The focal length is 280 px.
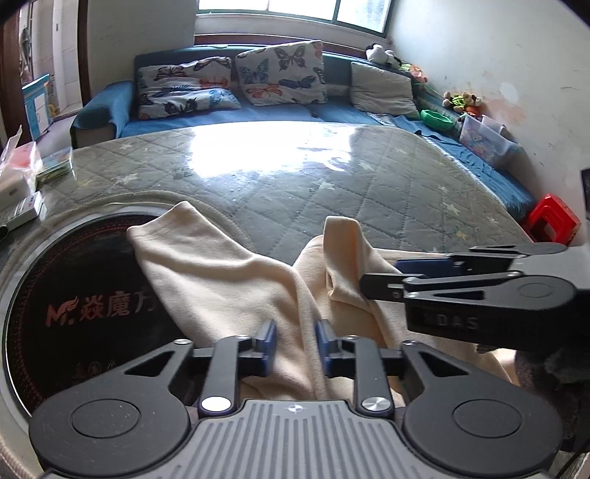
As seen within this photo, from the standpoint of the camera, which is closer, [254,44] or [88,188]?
[88,188]

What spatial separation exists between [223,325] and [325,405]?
0.419 ft

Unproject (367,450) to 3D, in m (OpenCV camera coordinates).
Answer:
(0.015, 0.040, 0.046)

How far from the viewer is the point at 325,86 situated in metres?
1.657

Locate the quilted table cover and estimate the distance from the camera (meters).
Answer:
(368, 184), 0.344 meters

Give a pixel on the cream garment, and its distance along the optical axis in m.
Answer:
(236, 280), 0.207 m

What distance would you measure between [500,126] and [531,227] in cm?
73.1

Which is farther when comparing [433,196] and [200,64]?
[200,64]

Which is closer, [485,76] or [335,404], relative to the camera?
[335,404]

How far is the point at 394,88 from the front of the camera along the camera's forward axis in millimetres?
1774

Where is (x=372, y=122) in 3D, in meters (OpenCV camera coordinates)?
(0.476, -0.867, 1.542)

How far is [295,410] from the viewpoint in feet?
0.197

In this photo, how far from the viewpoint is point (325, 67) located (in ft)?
5.357

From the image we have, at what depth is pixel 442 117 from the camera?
172.6cm

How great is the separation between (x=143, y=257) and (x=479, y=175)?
170.8 cm

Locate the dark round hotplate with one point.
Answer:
[73,294]

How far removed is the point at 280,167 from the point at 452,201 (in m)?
0.261

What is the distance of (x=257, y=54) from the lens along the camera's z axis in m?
1.378

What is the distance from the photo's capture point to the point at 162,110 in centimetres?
117.5

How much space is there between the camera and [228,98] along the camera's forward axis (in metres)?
1.344
